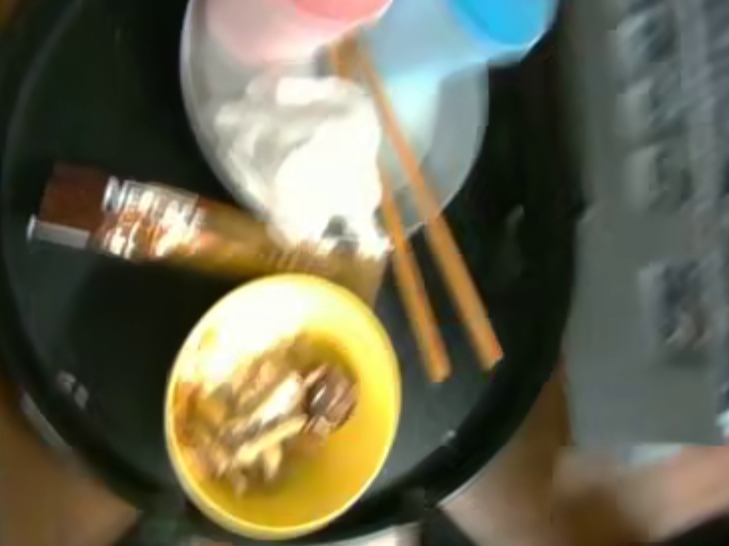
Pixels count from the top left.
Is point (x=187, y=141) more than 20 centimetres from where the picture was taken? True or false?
True.

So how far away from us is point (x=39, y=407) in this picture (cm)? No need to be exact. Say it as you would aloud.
Twenty-seven centimetres.

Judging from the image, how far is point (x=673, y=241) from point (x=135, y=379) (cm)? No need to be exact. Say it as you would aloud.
Thirty-two centimetres.

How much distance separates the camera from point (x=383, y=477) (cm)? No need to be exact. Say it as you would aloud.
Thirty-eight centimetres.

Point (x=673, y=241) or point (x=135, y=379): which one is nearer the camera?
Point (x=135, y=379).

